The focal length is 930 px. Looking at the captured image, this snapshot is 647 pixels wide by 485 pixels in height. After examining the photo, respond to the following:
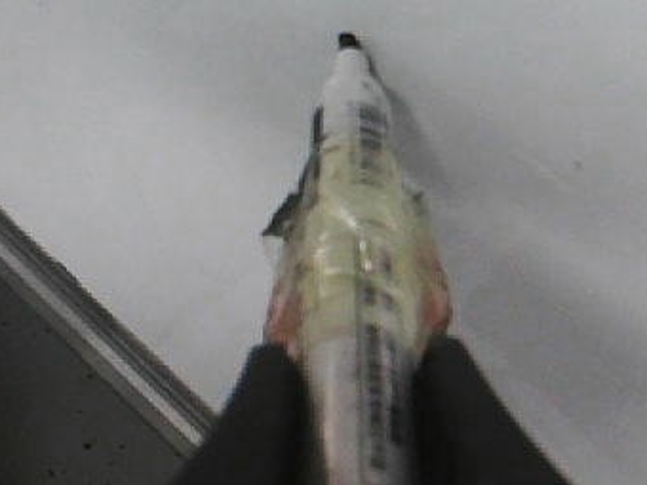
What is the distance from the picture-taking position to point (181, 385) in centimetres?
26.2

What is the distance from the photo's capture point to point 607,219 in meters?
0.162

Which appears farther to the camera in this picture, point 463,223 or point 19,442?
point 19,442

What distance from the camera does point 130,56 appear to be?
0.695 feet

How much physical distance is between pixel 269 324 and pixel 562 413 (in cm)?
8.5

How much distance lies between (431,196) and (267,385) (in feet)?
0.284

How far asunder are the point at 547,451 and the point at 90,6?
0.140 m

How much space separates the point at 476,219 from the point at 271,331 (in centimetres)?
6.6

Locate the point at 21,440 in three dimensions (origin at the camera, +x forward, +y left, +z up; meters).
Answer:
(1.063, 0.328, -0.214)

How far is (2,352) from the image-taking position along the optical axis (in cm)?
109.0

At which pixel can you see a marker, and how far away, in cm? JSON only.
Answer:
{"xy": [356, 204], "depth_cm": 13.3}

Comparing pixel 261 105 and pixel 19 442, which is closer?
pixel 261 105

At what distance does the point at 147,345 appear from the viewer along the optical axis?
0.863 feet

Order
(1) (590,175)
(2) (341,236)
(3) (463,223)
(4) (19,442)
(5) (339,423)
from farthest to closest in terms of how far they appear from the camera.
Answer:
(4) (19,442) → (3) (463,223) → (1) (590,175) → (2) (341,236) → (5) (339,423)

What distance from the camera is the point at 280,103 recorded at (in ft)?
0.634

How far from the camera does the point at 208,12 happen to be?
7.59 inches

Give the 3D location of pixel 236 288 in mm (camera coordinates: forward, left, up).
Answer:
(229, 21, -11)

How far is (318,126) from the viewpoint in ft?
0.507
